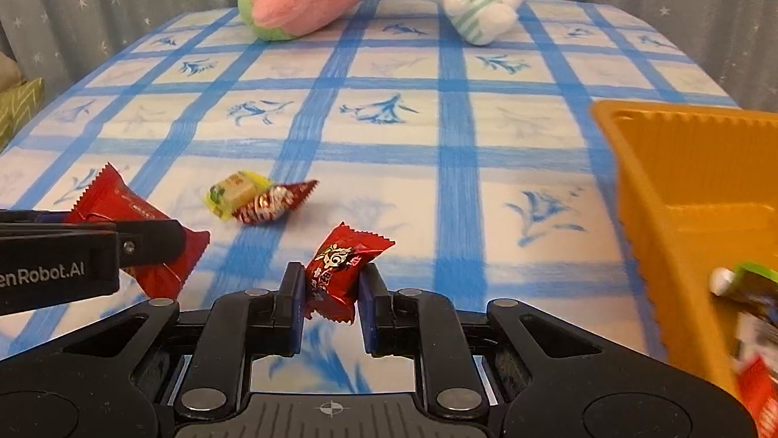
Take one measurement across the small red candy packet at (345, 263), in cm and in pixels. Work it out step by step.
Physical size ≈ 3.0 cm
Edges: (319, 313), (363, 231)
Apparent size = √((363 - 319)² + (313 - 231)²) = 93 px
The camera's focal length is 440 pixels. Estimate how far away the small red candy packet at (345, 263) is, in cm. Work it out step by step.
Depth = focal length · physical size / apparent size = 440 · 3.0 / 93 = 14.2 cm
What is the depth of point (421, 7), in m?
0.587
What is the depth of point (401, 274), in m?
0.222
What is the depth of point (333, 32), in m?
0.526
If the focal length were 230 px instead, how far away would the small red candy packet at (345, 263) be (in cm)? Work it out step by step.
Depth = focal length · physical size / apparent size = 230 · 3.0 / 93 = 7.4 cm
